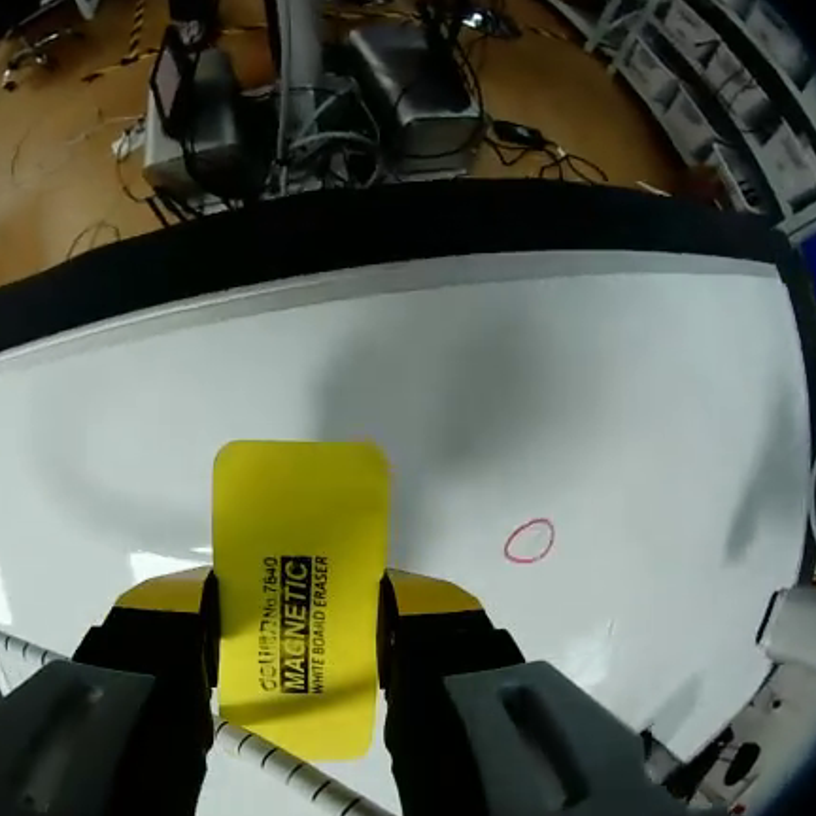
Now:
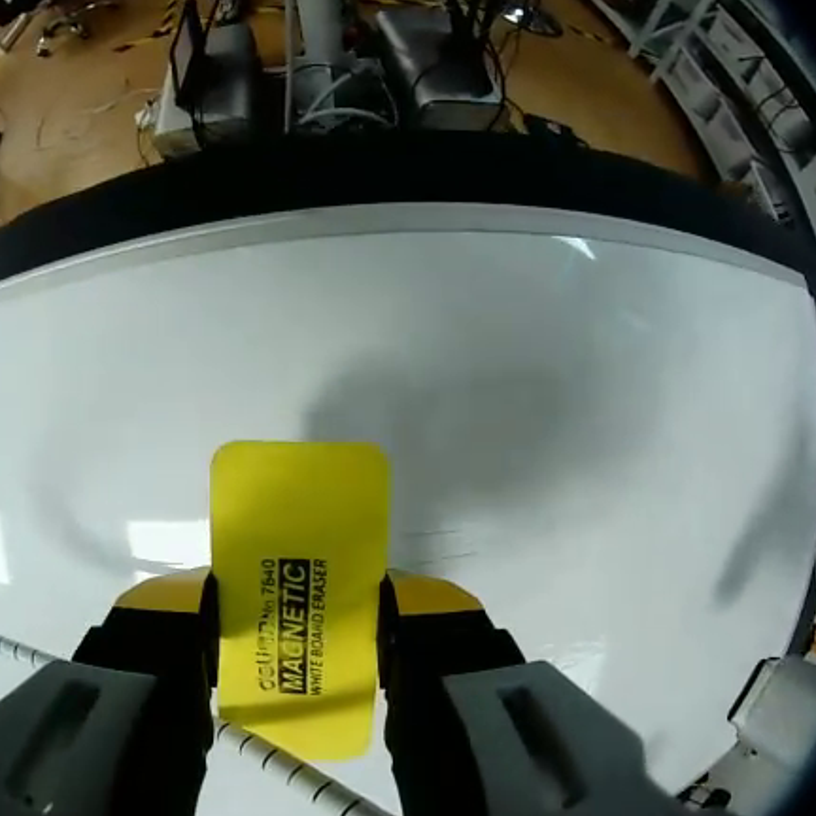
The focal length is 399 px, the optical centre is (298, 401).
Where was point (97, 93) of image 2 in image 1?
[70, 124]
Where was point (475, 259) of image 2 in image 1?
[535, 302]
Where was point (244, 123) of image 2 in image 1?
[233, 149]
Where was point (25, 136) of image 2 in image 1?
out of view
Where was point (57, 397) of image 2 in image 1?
[166, 453]
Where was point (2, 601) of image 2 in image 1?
hidden
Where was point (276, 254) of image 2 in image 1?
[381, 305]
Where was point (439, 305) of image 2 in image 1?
[515, 343]
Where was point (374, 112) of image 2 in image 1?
[358, 132]
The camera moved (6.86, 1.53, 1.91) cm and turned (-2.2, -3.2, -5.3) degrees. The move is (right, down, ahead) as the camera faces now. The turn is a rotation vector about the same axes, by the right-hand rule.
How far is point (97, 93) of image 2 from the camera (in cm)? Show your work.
Same point in image 1: (70, 124)
Lens distortion: too large to triangulate
Estimated depth ≈ 112.1 cm
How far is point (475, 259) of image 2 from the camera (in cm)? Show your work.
Same point in image 1: (535, 302)
Lens distortion: too large to triangulate
Estimated depth ≈ 16.5 cm
